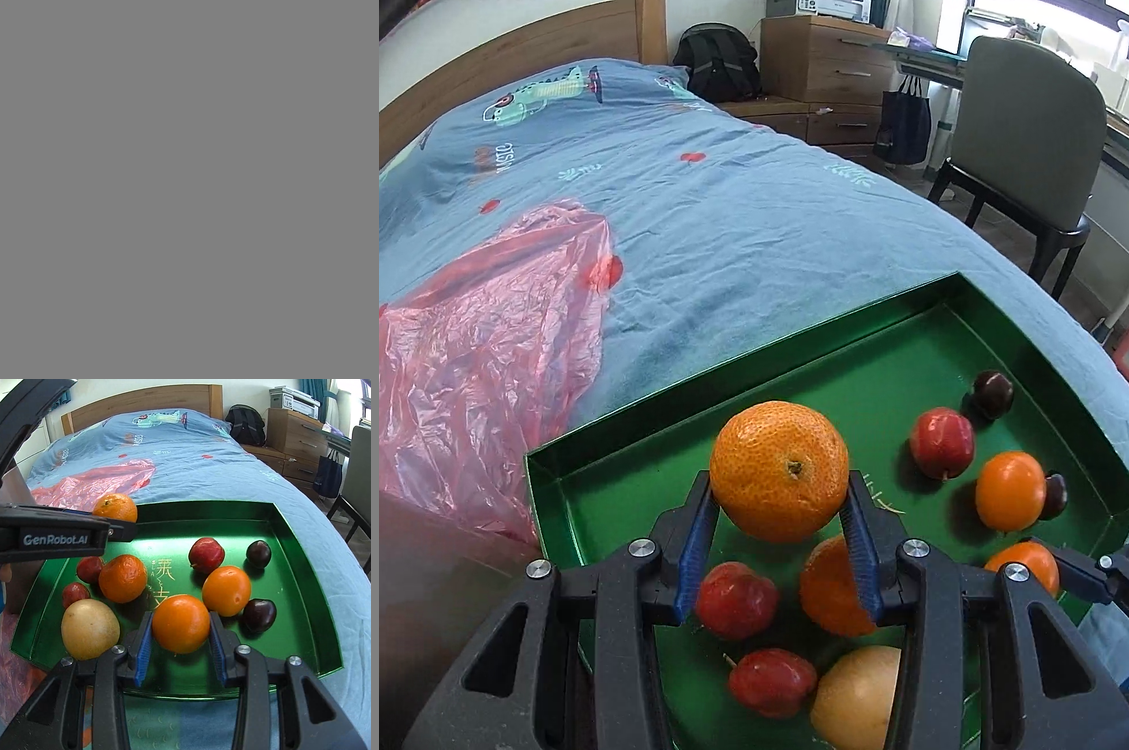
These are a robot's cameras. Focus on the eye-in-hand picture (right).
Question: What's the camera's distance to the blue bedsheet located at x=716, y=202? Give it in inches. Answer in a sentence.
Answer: In camera coordinates, the blue bedsheet located at x=716, y=202 has a depth of 13.4 in.

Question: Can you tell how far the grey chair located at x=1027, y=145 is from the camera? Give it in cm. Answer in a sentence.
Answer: Seen from the camera, the grey chair located at x=1027, y=145 lies at a depth of 50.5 cm.

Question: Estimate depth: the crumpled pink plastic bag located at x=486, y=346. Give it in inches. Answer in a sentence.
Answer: From the lens, the crumpled pink plastic bag located at x=486, y=346 is about 8.5 in away.

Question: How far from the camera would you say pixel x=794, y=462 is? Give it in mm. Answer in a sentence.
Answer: The estimated depth of pixel x=794, y=462 from the camera is 93 mm.

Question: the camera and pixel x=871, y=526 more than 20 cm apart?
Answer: Nope

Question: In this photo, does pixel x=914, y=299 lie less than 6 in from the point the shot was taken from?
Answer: Nope

